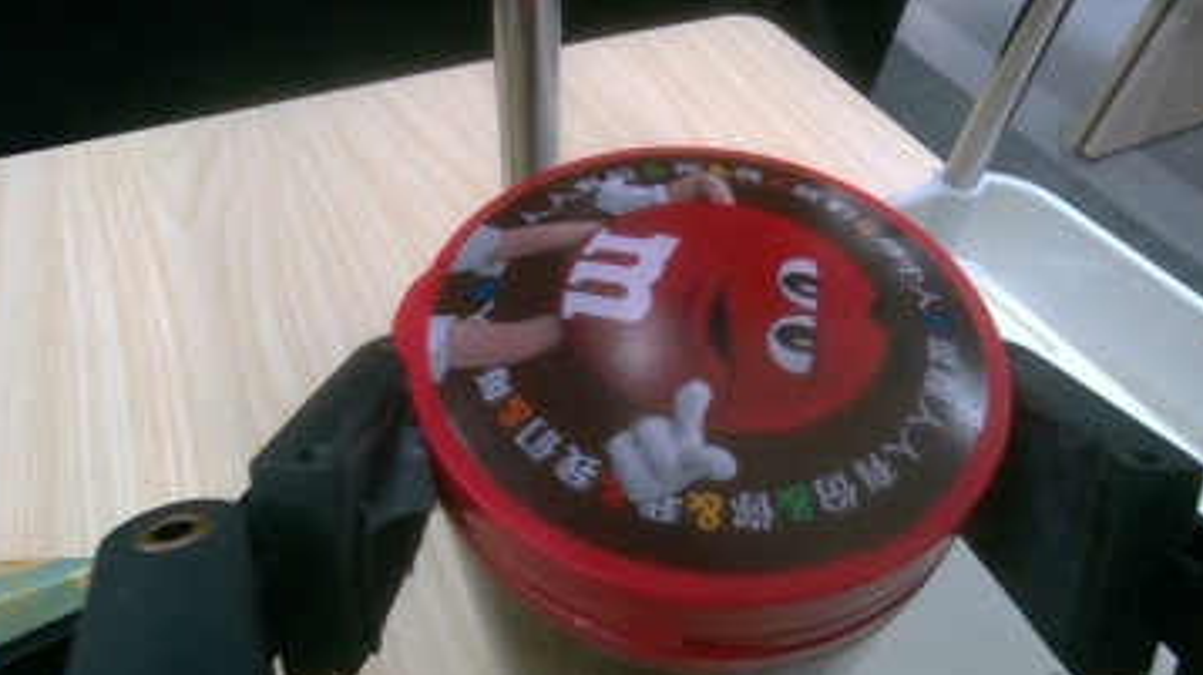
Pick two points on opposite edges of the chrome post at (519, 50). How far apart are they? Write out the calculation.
True size ≈ 1.1 cm
Endpoints: (495, 50), (559, 50)
Apparent size = 559 - 495 = 64 px
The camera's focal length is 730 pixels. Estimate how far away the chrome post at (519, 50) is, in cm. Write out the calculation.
Depth = focal length × true size / apparent size = 730 × 1.1 / 64 = 12.5 cm
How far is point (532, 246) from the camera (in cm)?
8.9
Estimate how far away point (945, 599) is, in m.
0.195
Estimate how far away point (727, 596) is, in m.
0.063
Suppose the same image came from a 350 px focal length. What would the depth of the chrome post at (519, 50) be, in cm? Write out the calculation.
Depth = focal length × true size / apparent size = 350 × 1.1 / 64 = 6.0 cm
